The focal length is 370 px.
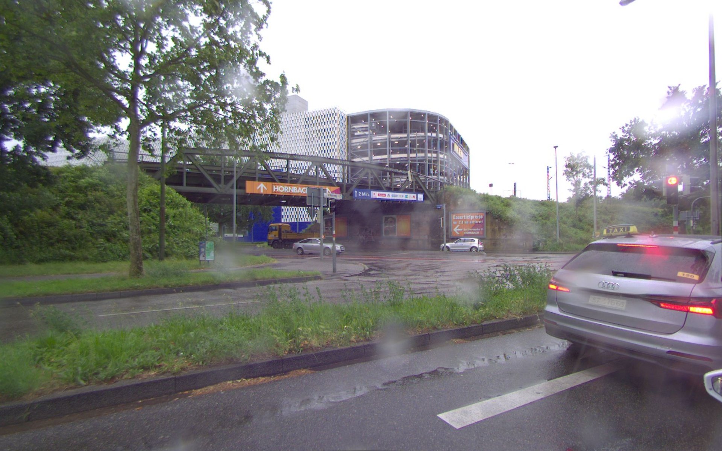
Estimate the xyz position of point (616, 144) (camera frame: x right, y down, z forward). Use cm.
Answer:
(3789, -1212, 5545)

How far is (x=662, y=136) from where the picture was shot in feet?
176

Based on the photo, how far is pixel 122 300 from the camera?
1006cm

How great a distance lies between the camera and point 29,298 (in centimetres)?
890

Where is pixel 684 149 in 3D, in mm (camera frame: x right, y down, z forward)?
(45383, -10795, 52438)

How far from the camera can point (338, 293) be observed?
54.8 feet

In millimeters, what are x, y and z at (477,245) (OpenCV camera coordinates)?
(10632, 1575, 34810)

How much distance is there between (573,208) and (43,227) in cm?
5247

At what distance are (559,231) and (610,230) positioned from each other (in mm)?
7406

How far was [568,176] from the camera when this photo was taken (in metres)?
48.4

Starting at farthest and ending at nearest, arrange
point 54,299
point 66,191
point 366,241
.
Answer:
point 366,241, point 66,191, point 54,299

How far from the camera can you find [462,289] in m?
6.35

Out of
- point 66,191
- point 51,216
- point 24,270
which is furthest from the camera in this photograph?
point 66,191

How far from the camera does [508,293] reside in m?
6.40

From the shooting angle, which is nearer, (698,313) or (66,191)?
(698,313)

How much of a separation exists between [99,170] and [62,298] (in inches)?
769

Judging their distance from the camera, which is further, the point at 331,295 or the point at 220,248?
the point at 220,248

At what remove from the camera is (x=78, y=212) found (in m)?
21.3

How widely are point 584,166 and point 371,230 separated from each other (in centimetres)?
2819

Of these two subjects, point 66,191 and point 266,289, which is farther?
point 66,191

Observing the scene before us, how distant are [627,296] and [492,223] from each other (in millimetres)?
37571

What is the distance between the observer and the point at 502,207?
1622 inches

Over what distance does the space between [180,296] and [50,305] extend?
292 centimetres
